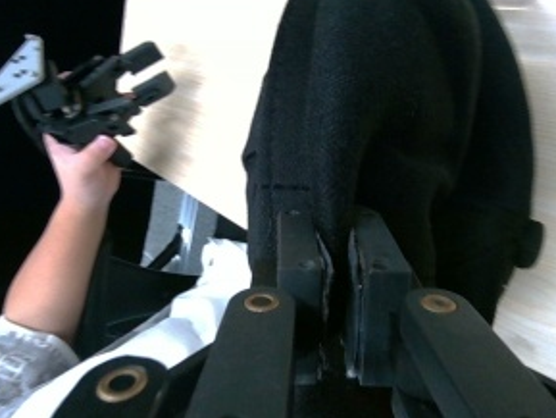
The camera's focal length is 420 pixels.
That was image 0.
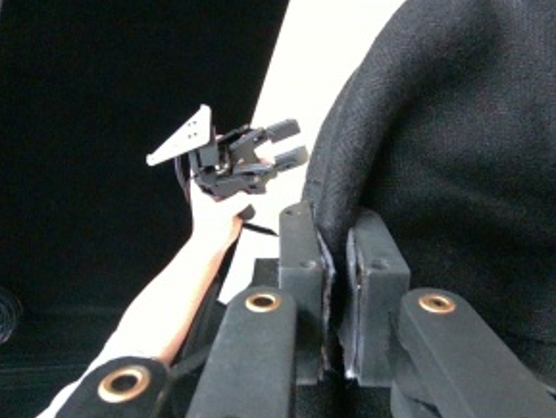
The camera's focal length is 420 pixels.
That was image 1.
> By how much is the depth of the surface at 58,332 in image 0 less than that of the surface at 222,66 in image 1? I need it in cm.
77.2 centimeters.
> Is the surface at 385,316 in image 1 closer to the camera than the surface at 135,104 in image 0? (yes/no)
Yes.
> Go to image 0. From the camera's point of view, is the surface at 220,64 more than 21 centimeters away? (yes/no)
Yes.
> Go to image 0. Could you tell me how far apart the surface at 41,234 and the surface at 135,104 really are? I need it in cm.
Roughly 113.2 centimeters.
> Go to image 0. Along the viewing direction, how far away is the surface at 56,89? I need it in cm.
Roughly 39.4 centimeters.
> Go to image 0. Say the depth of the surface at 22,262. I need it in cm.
Roughly 136.6 centimeters.
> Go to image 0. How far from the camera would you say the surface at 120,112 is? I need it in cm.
Roughly 42.8 centimeters.
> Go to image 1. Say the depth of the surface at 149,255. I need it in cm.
Roughly 148.6 centimeters.
